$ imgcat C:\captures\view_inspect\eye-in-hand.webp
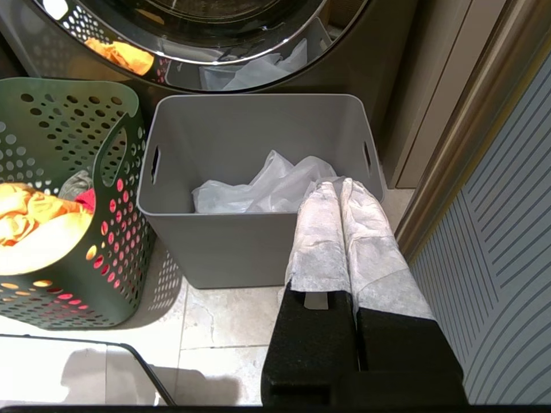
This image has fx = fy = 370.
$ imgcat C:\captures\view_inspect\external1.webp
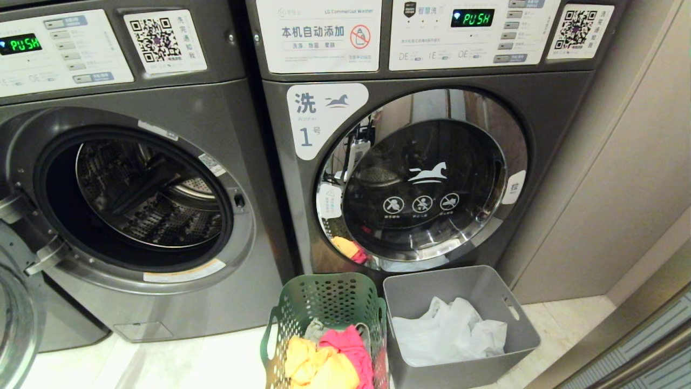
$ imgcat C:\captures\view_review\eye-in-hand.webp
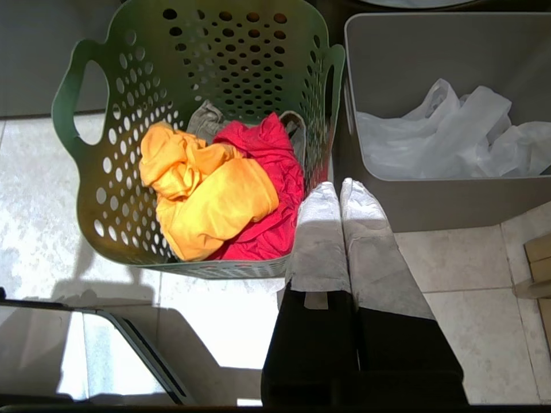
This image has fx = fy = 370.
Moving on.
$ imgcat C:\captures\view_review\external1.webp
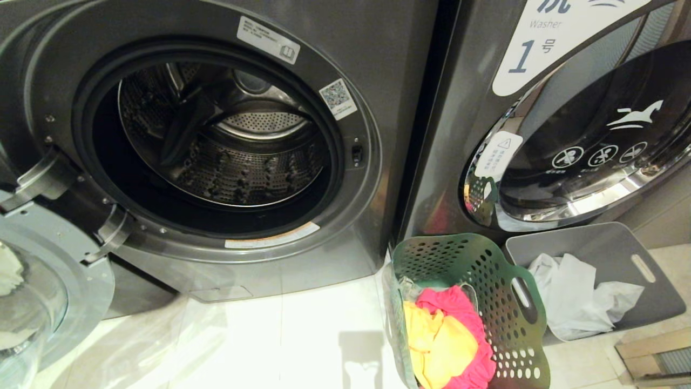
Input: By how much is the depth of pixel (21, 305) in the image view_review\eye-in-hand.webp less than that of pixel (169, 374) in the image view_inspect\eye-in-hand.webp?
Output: 0.234 m.
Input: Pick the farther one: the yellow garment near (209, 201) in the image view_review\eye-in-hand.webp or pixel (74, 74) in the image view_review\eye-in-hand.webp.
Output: The yellow garment near (209, 201) in the image view_review\eye-in-hand.webp.
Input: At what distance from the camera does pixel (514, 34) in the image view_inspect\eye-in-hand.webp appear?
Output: 0.222 m.
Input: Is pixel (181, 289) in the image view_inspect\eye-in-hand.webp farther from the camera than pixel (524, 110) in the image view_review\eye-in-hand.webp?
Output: Yes.
